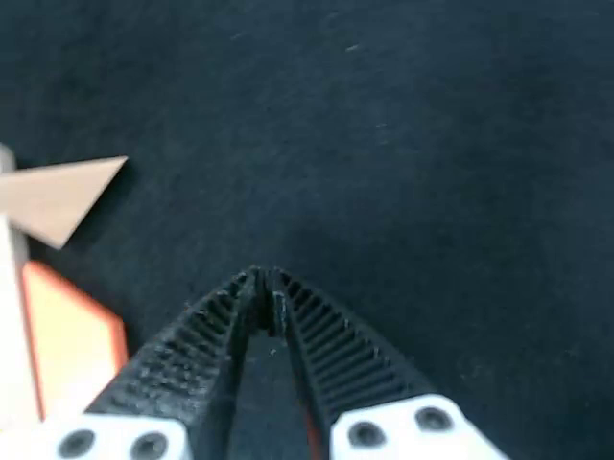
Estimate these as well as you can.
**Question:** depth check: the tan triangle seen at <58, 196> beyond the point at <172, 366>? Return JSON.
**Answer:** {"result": true}

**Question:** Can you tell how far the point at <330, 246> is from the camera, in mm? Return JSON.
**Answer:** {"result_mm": 152}

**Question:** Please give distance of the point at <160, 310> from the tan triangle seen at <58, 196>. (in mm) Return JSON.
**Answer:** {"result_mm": 52}

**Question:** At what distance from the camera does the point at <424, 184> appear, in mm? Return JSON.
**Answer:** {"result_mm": 157}

